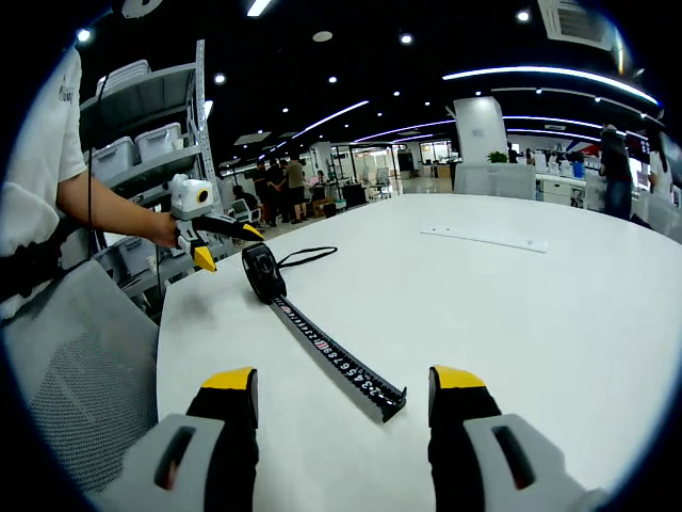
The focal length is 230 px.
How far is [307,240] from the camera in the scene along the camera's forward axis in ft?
2.024

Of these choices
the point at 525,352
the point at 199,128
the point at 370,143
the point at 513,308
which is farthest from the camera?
the point at 370,143

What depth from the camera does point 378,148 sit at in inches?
204.32

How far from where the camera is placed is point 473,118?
366.3 cm

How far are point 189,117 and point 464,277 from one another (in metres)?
1.872

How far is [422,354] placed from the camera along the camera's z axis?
0.188 metres

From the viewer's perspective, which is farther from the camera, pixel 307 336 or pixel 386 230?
pixel 386 230

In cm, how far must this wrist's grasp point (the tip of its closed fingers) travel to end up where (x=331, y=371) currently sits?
7.7

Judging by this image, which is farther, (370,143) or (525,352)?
(370,143)

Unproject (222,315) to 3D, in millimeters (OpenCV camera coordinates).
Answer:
(-197, 84, 319)

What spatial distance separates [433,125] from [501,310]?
621.4 cm

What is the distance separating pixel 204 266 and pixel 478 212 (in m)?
0.711

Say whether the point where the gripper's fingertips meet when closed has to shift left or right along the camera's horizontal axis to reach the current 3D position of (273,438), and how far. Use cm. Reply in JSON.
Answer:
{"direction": "left", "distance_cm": 5.9}

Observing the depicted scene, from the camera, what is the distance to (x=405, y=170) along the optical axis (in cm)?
518.7

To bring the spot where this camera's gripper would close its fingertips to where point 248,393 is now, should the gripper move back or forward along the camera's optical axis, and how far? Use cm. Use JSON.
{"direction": "back", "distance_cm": 5.0}

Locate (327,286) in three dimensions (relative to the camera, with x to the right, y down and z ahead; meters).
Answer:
(-0.026, 0.036, 0.348)

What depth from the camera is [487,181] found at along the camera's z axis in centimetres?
86.3

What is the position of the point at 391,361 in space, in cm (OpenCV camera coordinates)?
(4.3, 8.9, 18.9)

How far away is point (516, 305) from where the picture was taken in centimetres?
20.7

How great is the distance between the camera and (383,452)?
11.0 cm

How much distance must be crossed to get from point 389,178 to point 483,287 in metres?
5.634

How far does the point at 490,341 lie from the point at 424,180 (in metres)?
5.712

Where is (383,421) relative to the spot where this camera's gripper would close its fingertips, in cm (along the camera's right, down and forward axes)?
(2.4, 5.4, 0.8)

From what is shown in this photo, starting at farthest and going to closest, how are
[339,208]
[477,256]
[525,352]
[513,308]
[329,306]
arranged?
[339,208]
[477,256]
[329,306]
[513,308]
[525,352]

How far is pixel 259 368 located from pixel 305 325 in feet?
0.239

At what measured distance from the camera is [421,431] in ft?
0.388

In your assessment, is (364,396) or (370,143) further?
(370,143)
